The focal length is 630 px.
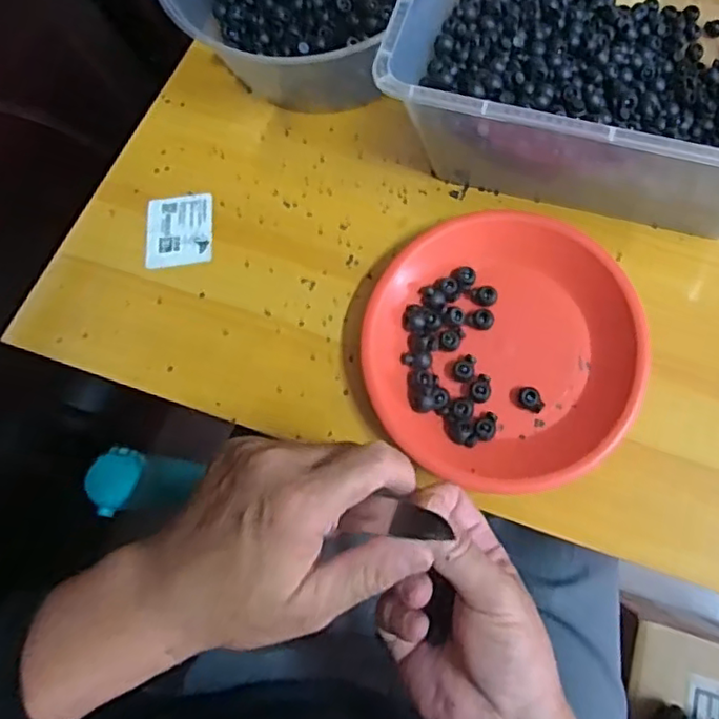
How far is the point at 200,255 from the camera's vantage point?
0.51 metres

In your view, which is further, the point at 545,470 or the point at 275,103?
the point at 275,103

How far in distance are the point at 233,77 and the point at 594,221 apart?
0.33 meters

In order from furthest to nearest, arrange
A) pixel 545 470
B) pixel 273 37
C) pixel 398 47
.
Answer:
pixel 273 37 > pixel 545 470 > pixel 398 47

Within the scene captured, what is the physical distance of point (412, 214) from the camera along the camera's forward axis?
49.3 centimetres

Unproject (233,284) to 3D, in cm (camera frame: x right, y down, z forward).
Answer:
(-9.1, -6.1, 50.2)

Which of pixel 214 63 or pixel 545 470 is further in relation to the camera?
pixel 214 63

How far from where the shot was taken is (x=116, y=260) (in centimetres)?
51.7

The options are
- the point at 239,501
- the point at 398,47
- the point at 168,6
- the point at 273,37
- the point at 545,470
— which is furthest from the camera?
the point at 273,37

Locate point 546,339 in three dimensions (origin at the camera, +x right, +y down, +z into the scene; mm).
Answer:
(139, -16, 452)

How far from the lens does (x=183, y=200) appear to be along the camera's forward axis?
52.3cm

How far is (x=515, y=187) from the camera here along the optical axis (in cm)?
47.7

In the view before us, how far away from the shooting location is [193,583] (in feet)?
1.08

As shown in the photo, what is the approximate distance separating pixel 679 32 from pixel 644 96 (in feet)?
0.35

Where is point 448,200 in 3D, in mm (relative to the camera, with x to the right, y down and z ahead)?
(72, -130, 491)

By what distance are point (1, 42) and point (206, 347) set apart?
13.78 inches

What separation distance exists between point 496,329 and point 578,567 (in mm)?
198

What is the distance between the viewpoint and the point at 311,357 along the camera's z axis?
1.573ft

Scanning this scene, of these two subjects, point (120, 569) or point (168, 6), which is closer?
point (120, 569)

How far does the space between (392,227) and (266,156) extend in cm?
12.4

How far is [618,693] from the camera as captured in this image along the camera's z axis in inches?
19.87

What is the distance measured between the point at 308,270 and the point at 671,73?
34.0 cm

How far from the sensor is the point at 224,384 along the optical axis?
483 millimetres
